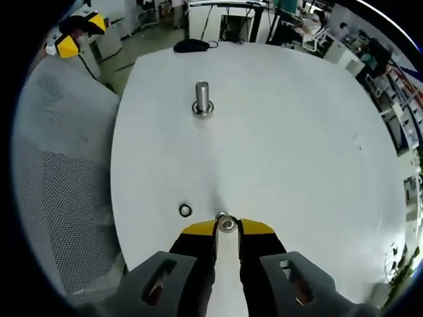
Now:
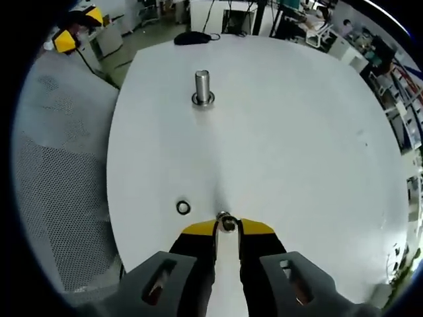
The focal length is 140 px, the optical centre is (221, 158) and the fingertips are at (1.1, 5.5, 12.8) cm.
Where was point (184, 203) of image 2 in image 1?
[186, 206]
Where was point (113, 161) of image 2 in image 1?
[116, 166]
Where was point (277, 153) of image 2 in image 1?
[273, 158]
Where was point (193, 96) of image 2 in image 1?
[193, 105]
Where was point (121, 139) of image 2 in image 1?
[125, 145]
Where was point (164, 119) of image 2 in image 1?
[165, 126]
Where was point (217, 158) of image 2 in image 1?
[216, 163]
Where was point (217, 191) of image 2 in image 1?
[216, 195]
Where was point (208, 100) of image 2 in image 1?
[207, 109]
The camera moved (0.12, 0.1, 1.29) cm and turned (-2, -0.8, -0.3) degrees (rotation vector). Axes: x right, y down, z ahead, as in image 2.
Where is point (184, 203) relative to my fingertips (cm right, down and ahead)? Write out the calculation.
Same point in image 1: (186, 206)
Lens distortion: small
Corrected for the turn = (186, 206) rotated by (2, 0.8, 0.3) degrees = (188, 200)
Disparity in x = 188 - 184 = 4 px, too small to triangulate
Depth by eye: about 17.0 cm
Right of the camera: about -4.7 cm
Down from the camera: about 5.8 cm
Offset = (right, down, depth) - fingertips = (-4.7, 5.8, 17.0) - (1.1, 5.5, 12.8) = (-5.8, 0.3, 4.2) cm
Between the fingers? no
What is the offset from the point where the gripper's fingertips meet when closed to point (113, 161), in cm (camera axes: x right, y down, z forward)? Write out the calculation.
Same point in image 1: (116, 166)
Lens distortion: too large to triangulate
Depth by eye: about 18.2 cm
Right of the camera: about -17.9 cm
Down from the camera: about 0.4 cm
Offset = (right, down, depth) - fingertips = (-17.9, 0.4, 18.2) - (1.1, 5.5, 12.8) = (-19.0, -5.1, 5.4) cm
Between the fingers? no
